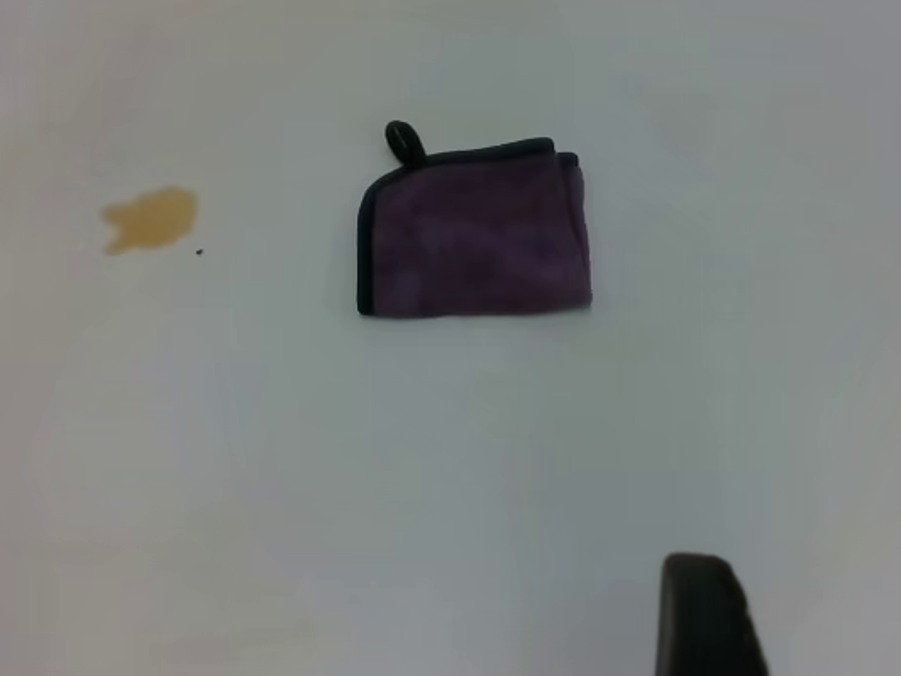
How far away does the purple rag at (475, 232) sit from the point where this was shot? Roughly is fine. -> The depth is 58 centimeters.
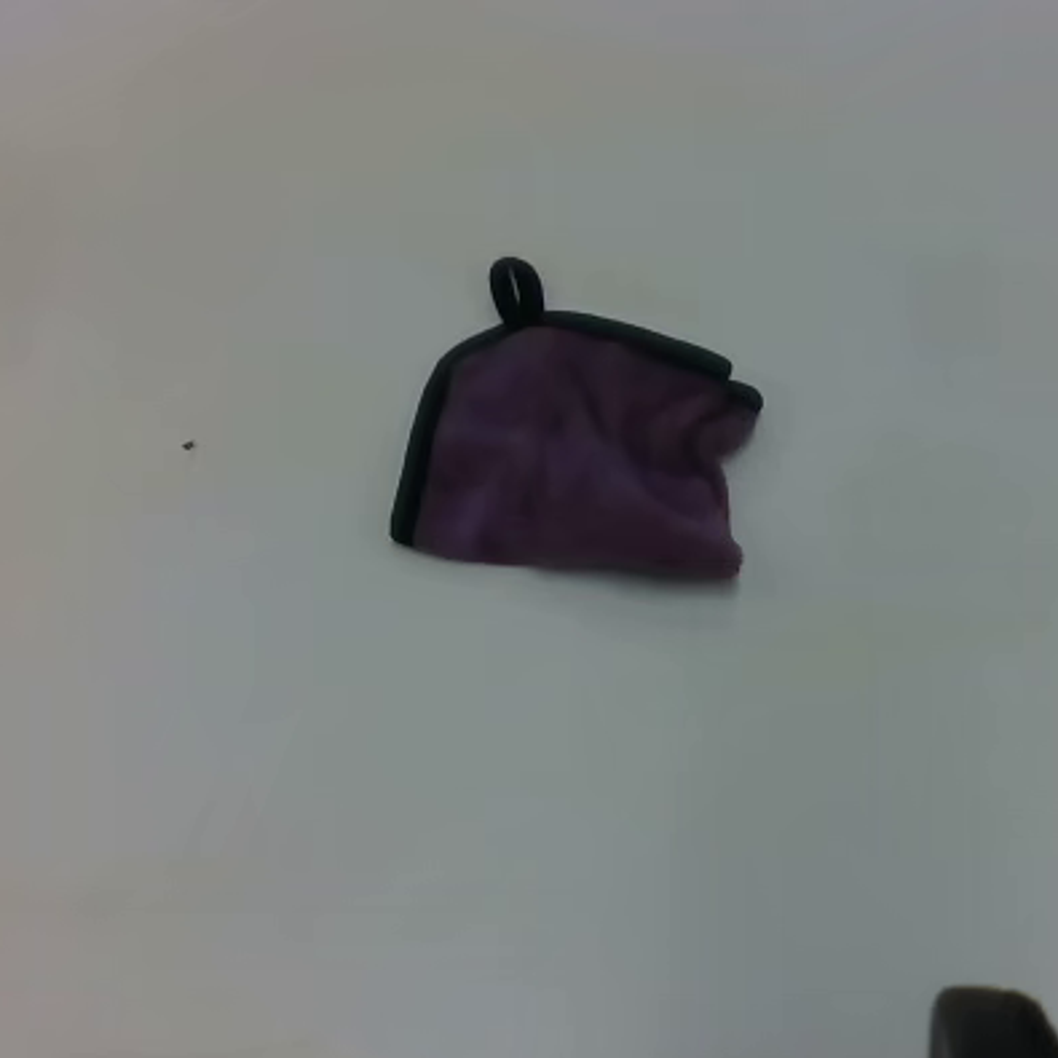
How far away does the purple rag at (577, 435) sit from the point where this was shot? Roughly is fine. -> The depth is 58 centimeters.
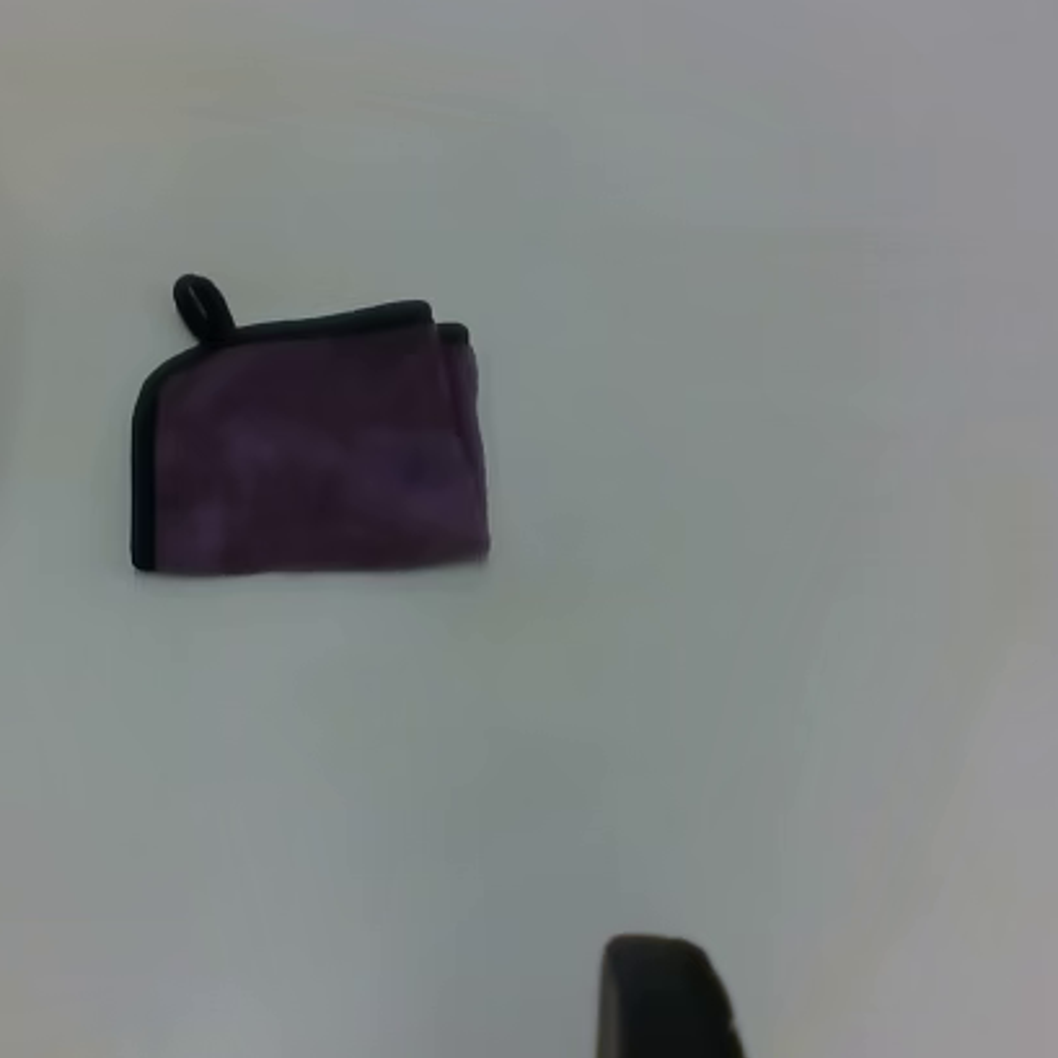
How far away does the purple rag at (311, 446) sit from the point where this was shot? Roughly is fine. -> The depth is 57 centimeters.
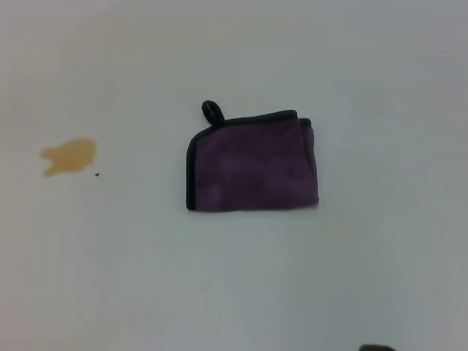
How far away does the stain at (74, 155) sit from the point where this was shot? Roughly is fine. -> The depth is 60 centimeters.
